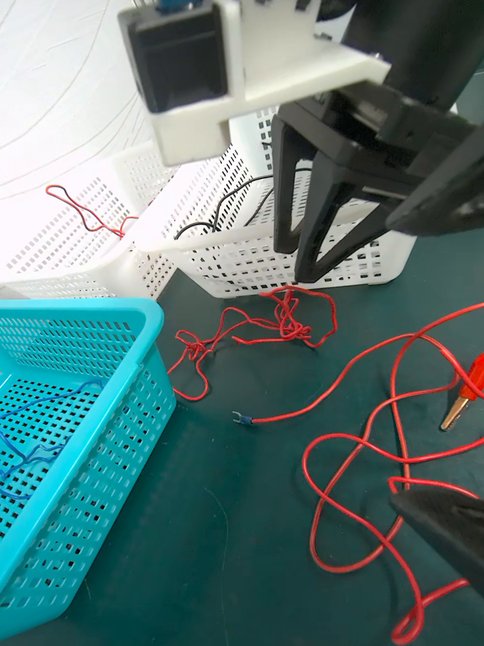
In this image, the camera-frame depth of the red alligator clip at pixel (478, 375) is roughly 8.9 inches.
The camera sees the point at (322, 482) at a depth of 8.7 inches.
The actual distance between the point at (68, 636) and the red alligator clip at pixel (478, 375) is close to 12.8 inches.
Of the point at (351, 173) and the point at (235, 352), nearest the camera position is the point at (351, 173).
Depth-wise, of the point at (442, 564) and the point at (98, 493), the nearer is the point at (442, 564).
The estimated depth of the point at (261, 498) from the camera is 8.9 inches.
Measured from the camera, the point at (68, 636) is 7.9 inches away.
